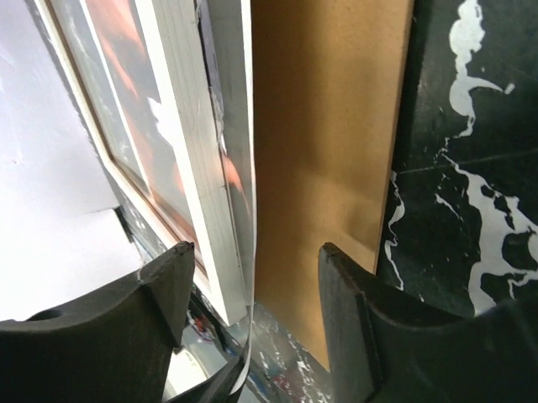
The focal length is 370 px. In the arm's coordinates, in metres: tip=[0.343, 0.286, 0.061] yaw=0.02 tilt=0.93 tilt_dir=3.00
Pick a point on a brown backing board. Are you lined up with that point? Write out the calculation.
Brown backing board: pixel (328, 42)
Going straight down, the gripper lands at: (326, 206)
Offset right in the picture: about -0.008 m
Offset up in the picture: about 0.071 m
Picture right, in the arm's axes = (cos(yaw), sin(yaw)) = (cos(0.02), sin(0.02)) = (1.000, 0.020)
Picture up, in the arm's axes = (-sin(yaw), cos(yaw)) = (-0.020, 1.000)
Move = offset right * picture right + offset up * picture up = -0.008 * (1.000, 0.020) + 0.071 * (-0.020, 1.000) = (-0.009, 0.071) m
Target = tip + move = (0.343, 0.286) + (-0.009, 0.071) = (0.334, 0.357) m
Length of the move = sqrt((-0.009)^2 + 0.071^2) = 0.072 m
Lined up (within 0.02 m)? 0.072 >= 0.02, so no
